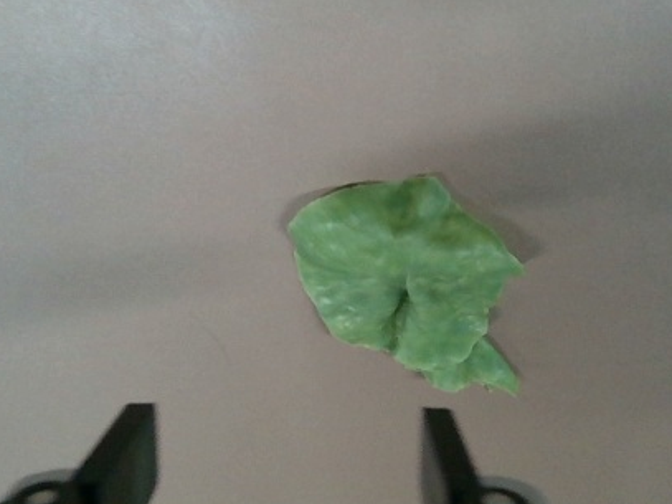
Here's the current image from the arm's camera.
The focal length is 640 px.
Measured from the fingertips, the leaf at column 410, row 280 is 0.155 meters away.
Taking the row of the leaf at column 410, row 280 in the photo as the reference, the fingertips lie below it.
